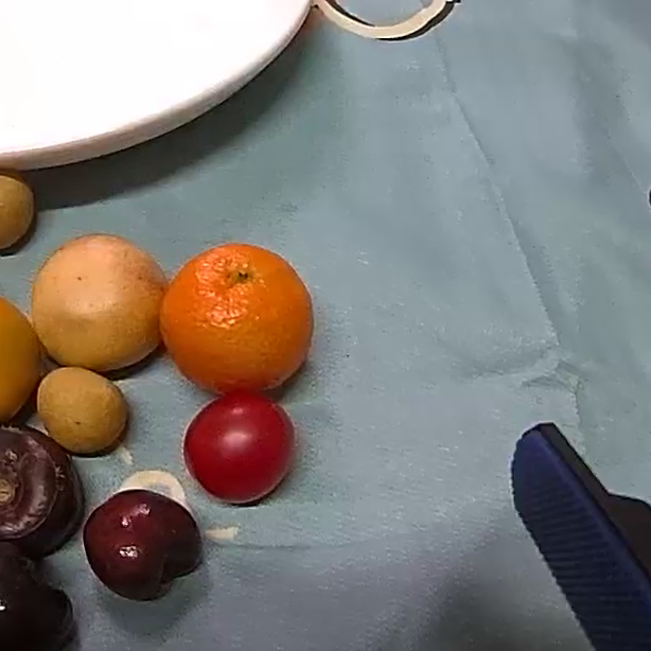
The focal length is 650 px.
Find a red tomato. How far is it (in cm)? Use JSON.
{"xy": [239, 446], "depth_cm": 17.4}
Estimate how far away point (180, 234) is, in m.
0.242
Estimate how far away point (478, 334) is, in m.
0.211
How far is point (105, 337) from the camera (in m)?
0.194
